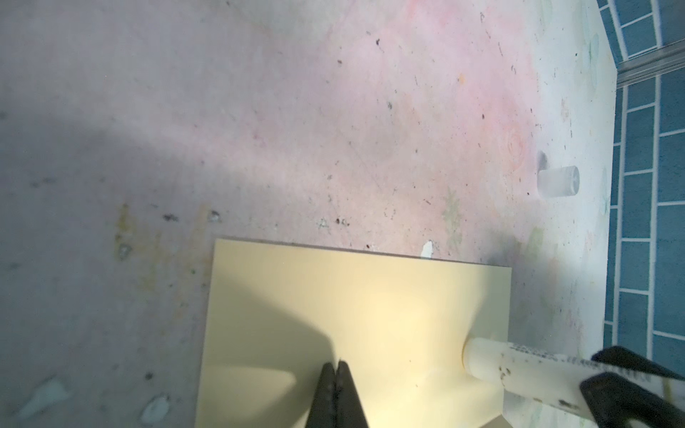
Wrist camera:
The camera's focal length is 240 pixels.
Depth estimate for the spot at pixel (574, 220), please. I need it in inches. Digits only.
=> 12.1
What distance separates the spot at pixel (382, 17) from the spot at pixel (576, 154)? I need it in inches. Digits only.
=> 13.6
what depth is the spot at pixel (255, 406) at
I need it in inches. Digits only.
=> 3.3
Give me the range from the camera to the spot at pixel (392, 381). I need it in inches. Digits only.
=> 4.7
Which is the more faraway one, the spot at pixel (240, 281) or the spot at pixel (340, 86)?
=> spot at pixel (340, 86)
